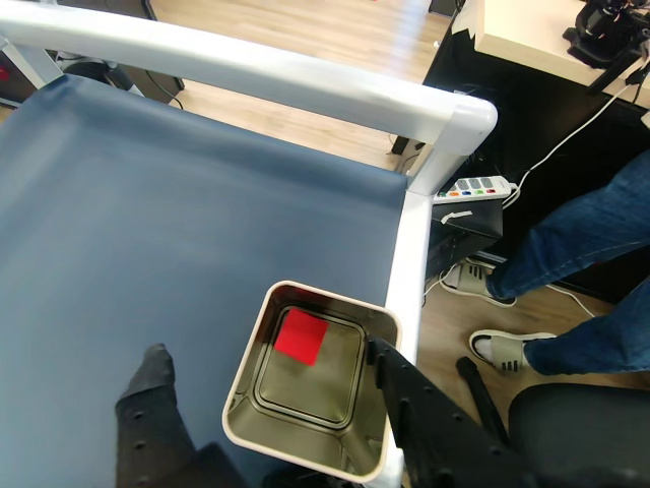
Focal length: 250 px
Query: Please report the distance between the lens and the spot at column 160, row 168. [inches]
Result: 10.2in
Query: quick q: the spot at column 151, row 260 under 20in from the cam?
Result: Yes
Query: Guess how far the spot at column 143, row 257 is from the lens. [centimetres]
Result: 23.2cm
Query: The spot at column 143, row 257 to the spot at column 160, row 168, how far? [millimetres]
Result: 95mm
